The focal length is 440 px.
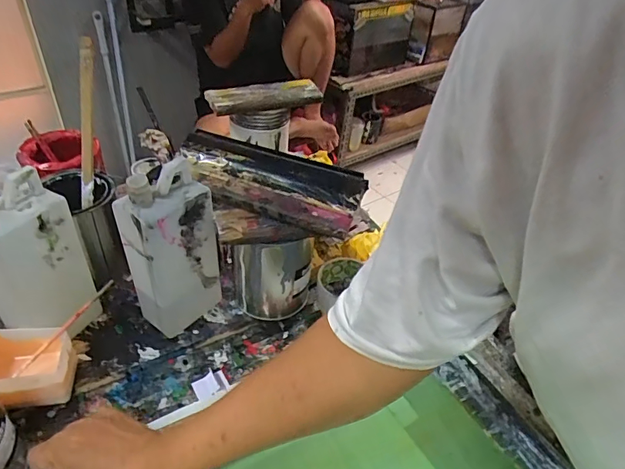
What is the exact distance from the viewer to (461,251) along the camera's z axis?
0.941 feet

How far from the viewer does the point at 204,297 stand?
590 millimetres

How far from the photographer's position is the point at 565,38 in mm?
197

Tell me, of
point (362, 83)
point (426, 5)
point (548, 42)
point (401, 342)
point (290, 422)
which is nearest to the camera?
point (548, 42)

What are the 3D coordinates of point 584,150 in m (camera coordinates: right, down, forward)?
(0.126, -0.039, 0.210)

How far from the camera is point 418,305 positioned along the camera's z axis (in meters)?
0.314

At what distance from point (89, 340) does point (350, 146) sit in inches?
81.78

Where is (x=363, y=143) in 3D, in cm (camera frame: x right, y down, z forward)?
(29.0, -52.1, 255.3)

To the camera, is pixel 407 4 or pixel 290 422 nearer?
pixel 290 422

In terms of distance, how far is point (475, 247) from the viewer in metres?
0.288

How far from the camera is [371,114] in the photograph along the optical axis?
2621 mm

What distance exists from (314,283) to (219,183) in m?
0.237

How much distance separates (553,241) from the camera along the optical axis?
9.50 inches

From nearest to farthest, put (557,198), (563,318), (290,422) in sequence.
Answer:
(557,198) < (563,318) < (290,422)

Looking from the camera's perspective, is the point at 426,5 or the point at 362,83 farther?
the point at 426,5

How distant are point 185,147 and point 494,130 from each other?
42.6 cm

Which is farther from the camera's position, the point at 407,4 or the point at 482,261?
the point at 407,4

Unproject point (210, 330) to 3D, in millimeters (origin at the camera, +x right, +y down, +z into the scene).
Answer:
(-138, 129, 586)

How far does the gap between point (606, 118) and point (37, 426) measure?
0.594 meters

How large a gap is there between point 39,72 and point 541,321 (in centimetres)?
237.6

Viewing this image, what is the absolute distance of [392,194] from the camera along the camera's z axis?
246.7 cm

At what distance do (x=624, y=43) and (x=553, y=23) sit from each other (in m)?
0.029

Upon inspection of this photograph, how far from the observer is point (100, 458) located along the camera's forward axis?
14.70 inches
